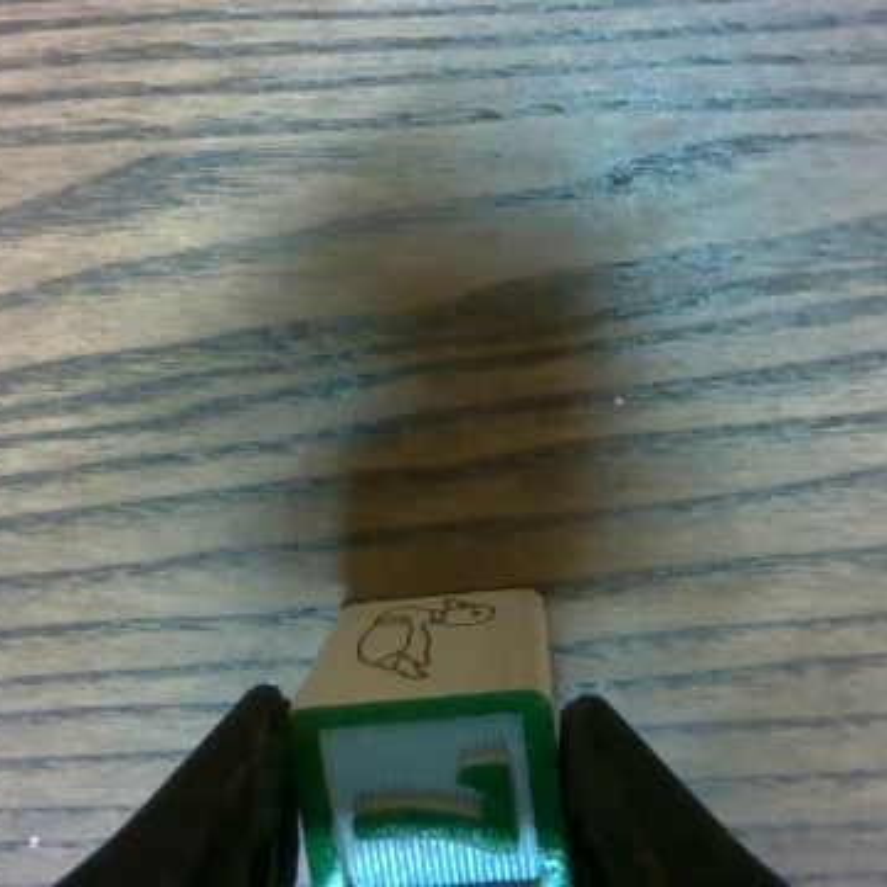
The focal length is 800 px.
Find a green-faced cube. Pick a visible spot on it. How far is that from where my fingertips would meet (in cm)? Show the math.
Where the fingertips would meet: at (446, 733), depth ≈ 9.5 cm
Green-faced cube: at (425, 762), depth ≈ 8.5 cm
Forward = object depth - fingertip depth = 8.5 - 9.5 = -1.0 cm
Right of the fingertips ≈ -0.2 cm
Down from the fingertips ≈ -0.1 cm
Straight-line distance = √(forward² + right² + down²) = √((-1.0)² + (-0.2)² + (-0.1)²) = 1.0 cm
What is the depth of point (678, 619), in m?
0.12
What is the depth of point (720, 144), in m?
0.10
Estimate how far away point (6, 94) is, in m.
0.11
